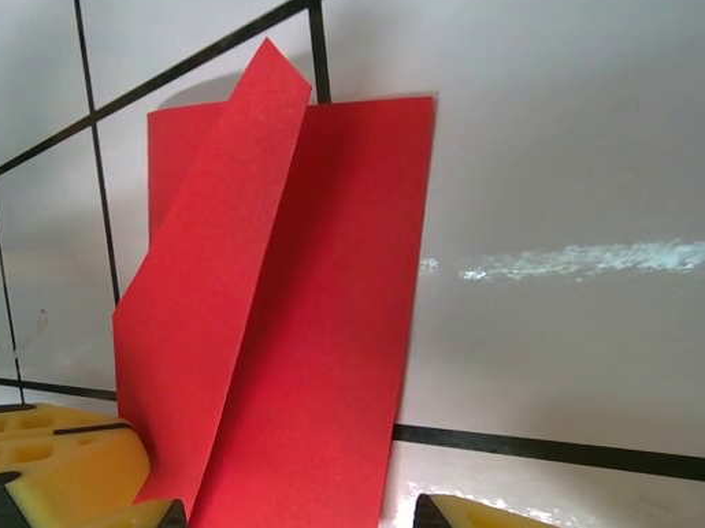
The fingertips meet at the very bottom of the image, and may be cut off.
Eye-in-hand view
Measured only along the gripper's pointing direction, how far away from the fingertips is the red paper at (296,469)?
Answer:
around 1.6 in
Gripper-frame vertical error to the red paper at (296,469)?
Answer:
down 0.9 in
